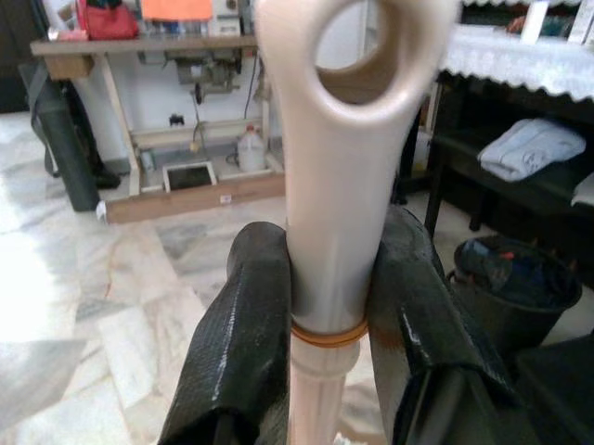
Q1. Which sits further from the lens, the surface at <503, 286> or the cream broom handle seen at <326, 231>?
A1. That would be the surface at <503, 286>.

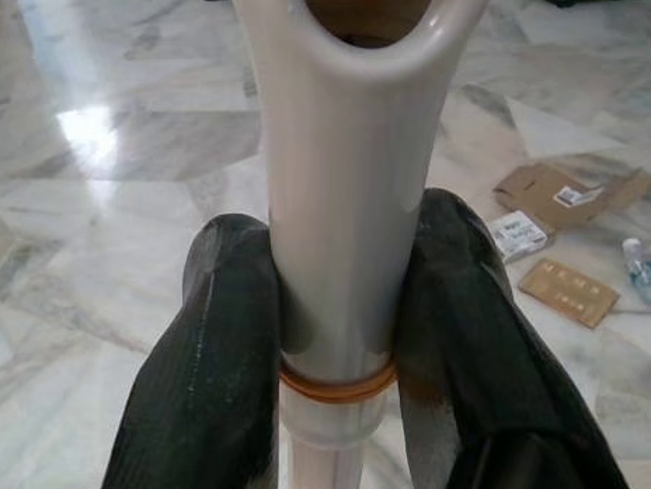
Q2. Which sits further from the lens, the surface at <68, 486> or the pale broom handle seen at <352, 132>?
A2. That would be the surface at <68, 486>.

